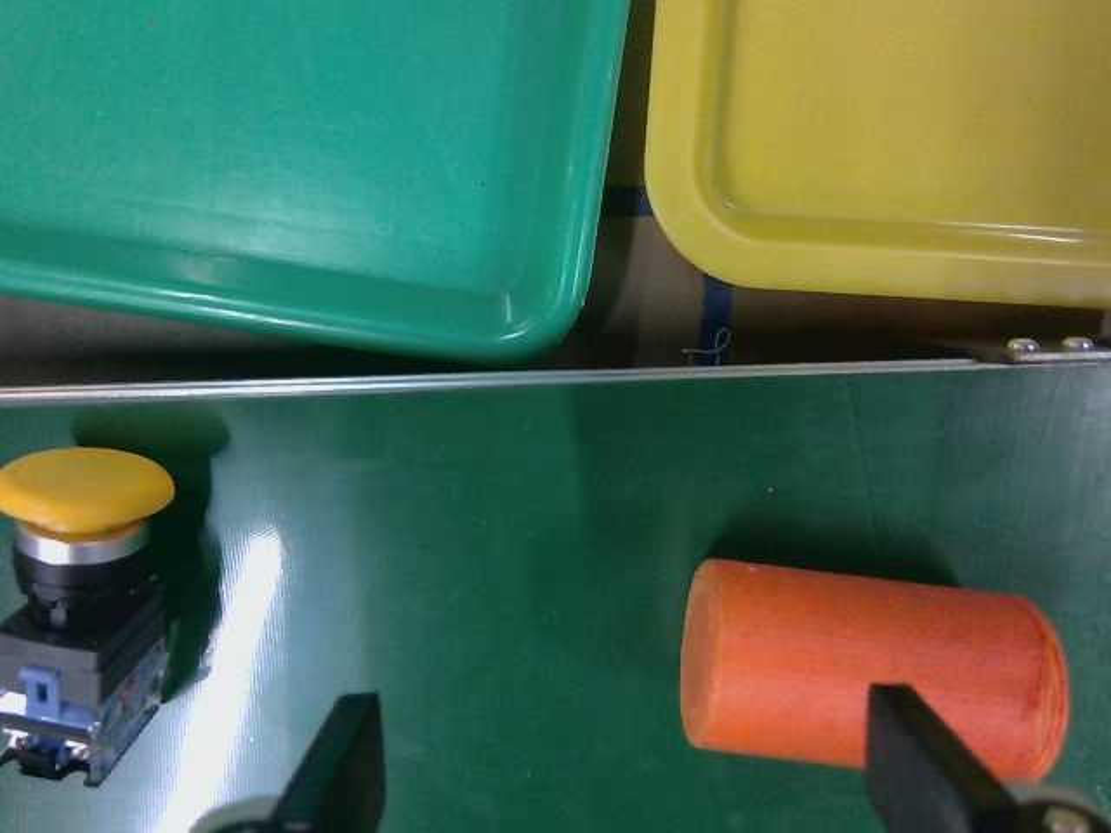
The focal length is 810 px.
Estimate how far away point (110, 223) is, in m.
0.266
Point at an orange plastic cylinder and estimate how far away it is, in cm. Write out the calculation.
Pixel: (788, 646)
Endpoints: (683, 651), (1067, 697)
Size in the image = sqrt((1067 - 683)**2 + (697 - 651)**2) = 387 px
Actual size ~ 9.1 cm
Depth = focal length * actual size / size in the image = 810 * 9.1 / 387 = 19.0 cm
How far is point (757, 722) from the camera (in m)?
0.193
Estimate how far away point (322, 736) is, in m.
0.129
